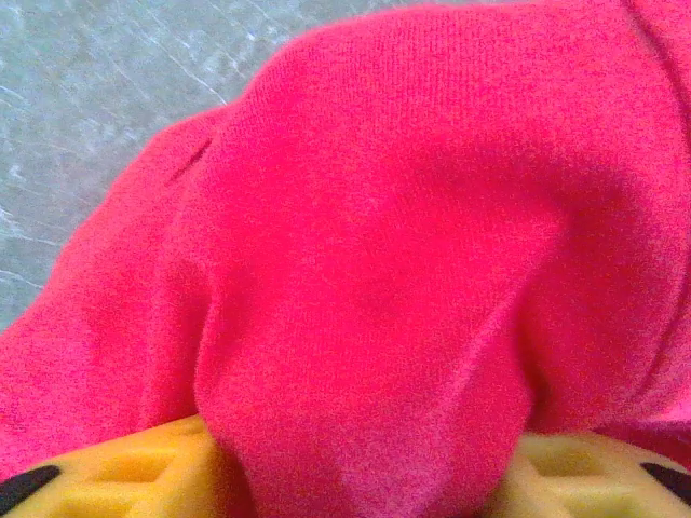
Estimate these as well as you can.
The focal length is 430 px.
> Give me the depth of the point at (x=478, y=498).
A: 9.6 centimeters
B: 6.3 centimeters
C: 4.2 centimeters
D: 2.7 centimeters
B
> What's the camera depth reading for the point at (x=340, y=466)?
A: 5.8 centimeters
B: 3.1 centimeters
A
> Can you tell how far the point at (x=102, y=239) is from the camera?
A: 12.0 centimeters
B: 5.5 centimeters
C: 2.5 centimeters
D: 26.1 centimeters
A
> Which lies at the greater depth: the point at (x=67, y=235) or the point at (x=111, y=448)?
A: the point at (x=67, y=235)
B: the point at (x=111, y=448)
A
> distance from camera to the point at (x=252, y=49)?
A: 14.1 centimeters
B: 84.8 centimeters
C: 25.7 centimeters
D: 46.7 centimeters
A
